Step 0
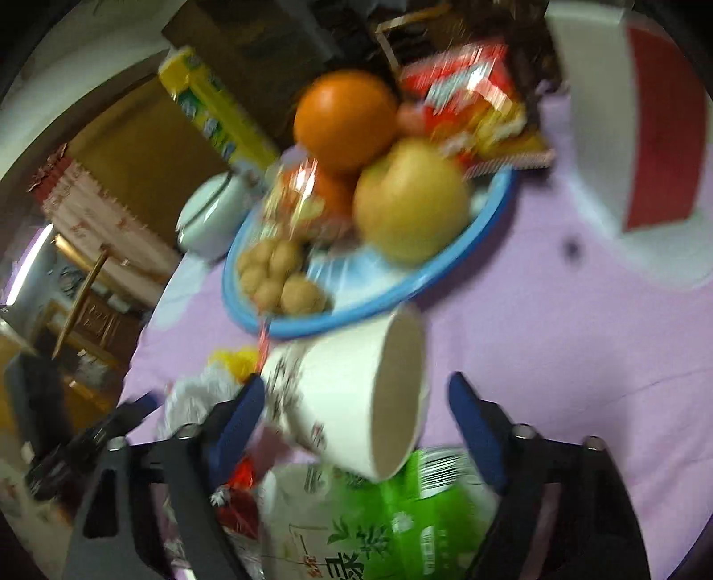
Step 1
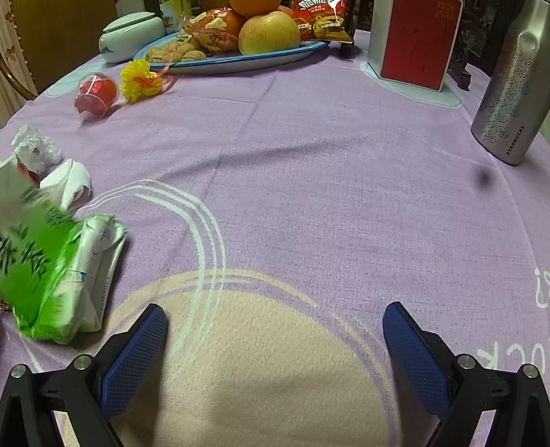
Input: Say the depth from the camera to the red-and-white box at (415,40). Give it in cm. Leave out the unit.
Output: 23.5
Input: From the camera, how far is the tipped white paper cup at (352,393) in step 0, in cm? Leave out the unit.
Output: 10.1
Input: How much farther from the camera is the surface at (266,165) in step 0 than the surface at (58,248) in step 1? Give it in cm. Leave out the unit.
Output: 23.6
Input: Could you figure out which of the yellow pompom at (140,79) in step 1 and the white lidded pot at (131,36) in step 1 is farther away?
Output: white lidded pot
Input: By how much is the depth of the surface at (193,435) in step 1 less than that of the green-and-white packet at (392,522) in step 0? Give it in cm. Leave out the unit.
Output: 2.2
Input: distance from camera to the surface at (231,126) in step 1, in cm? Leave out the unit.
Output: 20.5
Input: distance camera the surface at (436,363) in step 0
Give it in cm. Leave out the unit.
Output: 14.0
